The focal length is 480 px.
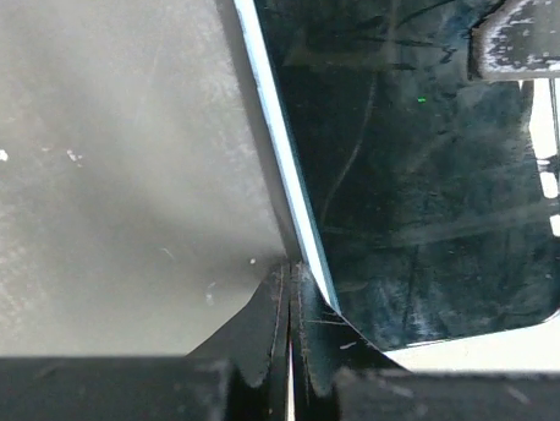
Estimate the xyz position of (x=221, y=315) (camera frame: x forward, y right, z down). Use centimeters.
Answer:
(14.9, -1.8, 3.3)

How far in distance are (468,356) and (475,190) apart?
0.241 ft

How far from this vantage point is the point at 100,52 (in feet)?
0.392

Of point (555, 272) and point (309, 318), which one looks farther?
point (555, 272)

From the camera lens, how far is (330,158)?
0.142 meters

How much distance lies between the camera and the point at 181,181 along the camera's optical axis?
134 millimetres

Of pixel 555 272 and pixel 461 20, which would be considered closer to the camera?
pixel 461 20

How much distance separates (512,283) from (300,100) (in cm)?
10.0

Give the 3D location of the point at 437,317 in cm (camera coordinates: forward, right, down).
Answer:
(16.5, 5.5, 3.7)

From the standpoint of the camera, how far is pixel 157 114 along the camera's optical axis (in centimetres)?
12.8

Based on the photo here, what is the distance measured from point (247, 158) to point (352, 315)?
63 mm

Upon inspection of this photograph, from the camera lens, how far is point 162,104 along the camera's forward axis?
127 mm

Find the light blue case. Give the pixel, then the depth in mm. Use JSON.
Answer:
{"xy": [279, 129], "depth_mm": 138}

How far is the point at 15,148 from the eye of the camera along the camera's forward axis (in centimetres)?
11.9

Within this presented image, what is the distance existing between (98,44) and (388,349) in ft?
0.429

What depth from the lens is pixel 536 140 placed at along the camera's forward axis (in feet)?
0.499

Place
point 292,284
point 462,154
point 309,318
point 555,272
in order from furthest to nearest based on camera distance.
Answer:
point 555,272 → point 462,154 → point 292,284 → point 309,318

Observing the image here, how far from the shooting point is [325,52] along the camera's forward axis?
0.132 metres
